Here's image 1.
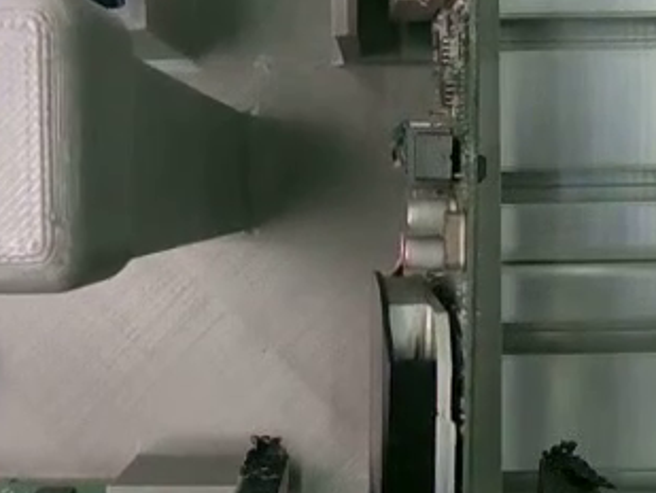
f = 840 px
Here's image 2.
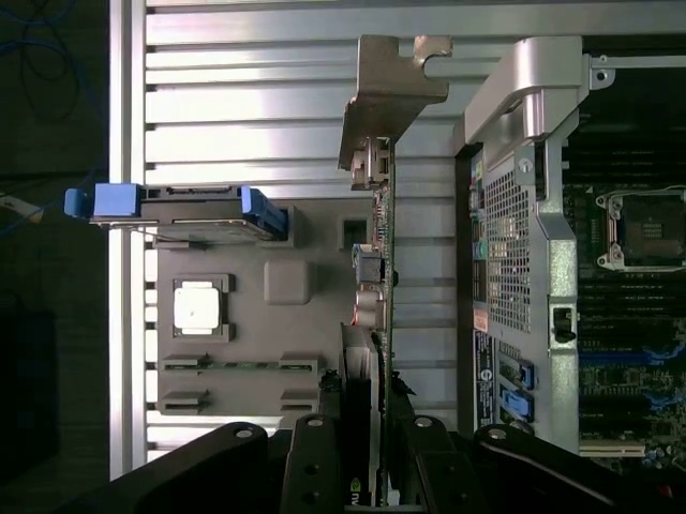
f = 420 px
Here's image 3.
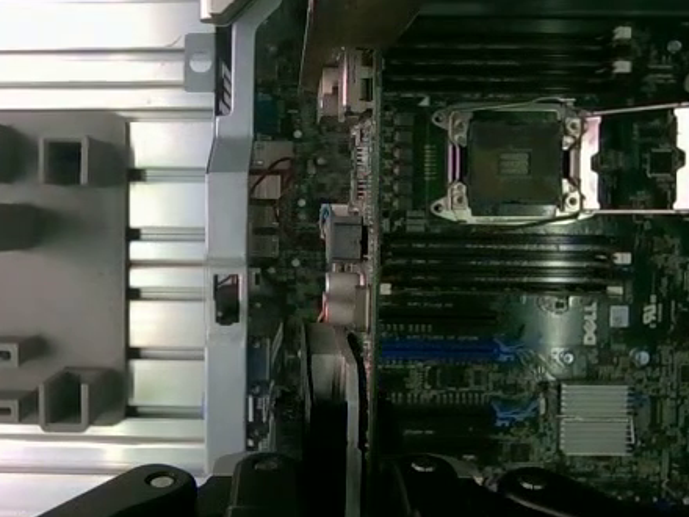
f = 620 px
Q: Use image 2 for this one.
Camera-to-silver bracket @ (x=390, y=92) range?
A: Around 11.2 centimeters.
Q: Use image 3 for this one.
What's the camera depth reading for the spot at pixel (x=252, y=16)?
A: It's about 24.8 centimeters away.
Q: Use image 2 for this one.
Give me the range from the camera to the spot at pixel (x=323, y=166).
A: The spot at pixel (x=323, y=166) sits about 41.7 centimeters away.
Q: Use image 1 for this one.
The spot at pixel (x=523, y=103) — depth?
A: I'd say 21.5 centimeters.
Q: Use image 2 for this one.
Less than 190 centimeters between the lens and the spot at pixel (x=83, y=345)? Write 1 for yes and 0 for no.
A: 1
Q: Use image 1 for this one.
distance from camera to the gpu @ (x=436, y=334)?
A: I'd say 14.1 centimeters.
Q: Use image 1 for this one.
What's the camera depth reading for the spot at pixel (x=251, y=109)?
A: 21.5 centimeters.
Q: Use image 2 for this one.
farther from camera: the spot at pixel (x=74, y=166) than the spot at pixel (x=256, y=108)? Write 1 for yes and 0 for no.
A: 1
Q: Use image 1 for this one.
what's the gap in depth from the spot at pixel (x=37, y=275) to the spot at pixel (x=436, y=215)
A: It's 6.5 centimeters deeper.
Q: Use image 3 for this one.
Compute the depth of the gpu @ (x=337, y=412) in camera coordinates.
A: Roughly 13.4 centimeters from the viewpoint.
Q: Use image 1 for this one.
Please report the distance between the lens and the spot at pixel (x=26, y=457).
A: That's 22.7 centimeters.
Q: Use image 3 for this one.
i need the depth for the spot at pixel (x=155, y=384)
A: About 41.1 centimeters.
